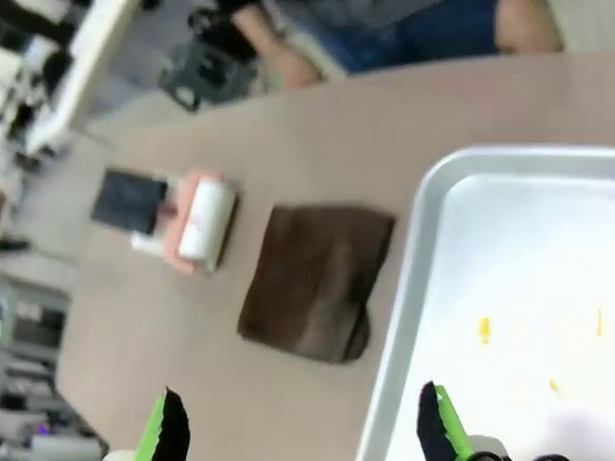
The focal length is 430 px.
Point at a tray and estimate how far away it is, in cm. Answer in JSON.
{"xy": [527, 308], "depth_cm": 30.7}
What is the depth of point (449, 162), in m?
0.36
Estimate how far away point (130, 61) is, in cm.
272.6
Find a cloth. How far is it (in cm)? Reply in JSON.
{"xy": [322, 254], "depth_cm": 44.4}
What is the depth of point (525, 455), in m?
0.28
